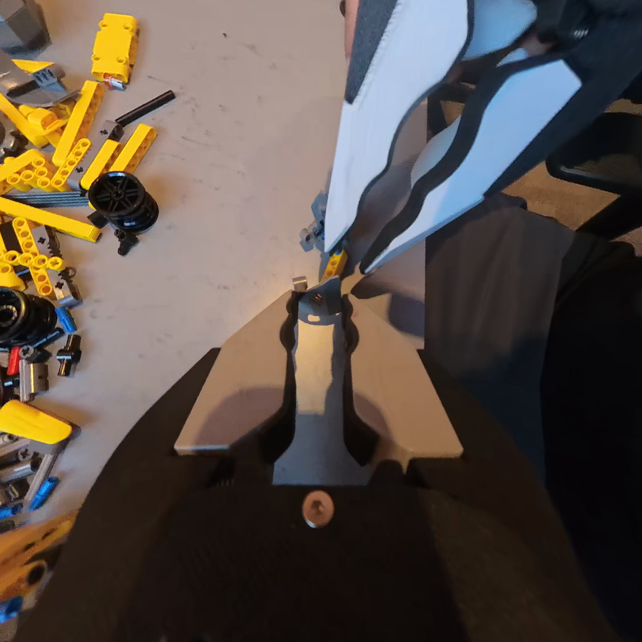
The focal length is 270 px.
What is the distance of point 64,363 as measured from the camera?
5.95 inches

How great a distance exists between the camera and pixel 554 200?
41.56 inches

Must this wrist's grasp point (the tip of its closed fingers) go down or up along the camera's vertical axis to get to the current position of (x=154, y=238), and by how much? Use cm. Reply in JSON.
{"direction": "up", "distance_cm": 4.0}

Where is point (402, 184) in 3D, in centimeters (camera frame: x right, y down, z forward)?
(6.2, -10.4, 20.5)

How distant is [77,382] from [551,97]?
10.07 inches

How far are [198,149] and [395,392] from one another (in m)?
0.218

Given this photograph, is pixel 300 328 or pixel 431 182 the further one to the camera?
pixel 300 328

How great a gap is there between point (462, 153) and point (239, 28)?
24.4cm

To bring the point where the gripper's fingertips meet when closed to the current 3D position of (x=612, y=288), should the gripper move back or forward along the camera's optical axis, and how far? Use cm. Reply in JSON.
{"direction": "forward", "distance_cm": 9.5}

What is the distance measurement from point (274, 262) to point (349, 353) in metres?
0.101

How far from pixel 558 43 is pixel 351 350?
0.412ft

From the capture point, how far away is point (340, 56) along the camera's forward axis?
0.226m

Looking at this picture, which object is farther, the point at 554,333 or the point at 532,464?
the point at 554,333

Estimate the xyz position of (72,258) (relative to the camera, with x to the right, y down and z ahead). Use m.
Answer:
(-0.158, -0.040, 0.171)

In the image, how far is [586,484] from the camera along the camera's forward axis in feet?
0.699

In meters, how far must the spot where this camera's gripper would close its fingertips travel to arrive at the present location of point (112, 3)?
0.301

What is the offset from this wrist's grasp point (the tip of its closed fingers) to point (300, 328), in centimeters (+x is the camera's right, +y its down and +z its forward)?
(-1.3, 2.0, 2.2)

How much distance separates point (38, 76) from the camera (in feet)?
0.608

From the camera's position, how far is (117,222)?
169mm

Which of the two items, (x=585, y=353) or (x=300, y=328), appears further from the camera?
(x=585, y=353)

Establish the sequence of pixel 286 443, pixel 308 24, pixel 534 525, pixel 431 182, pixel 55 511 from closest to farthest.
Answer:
pixel 534 525 < pixel 286 443 < pixel 431 182 < pixel 55 511 < pixel 308 24

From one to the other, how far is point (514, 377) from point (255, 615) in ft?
0.965

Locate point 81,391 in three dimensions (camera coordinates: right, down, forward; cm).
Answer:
(-13.8, 4.1, 15.5)

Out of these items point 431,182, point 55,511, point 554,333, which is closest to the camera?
point 431,182

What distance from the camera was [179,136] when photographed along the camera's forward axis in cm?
19.7

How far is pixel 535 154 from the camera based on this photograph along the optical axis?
0.342 feet

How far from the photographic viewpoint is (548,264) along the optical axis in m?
0.287
